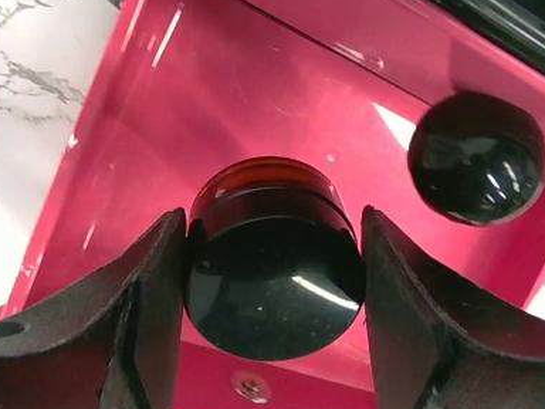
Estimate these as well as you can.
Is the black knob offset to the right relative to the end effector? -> yes
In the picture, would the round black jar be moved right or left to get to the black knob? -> right
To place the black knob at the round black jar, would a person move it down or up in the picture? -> down
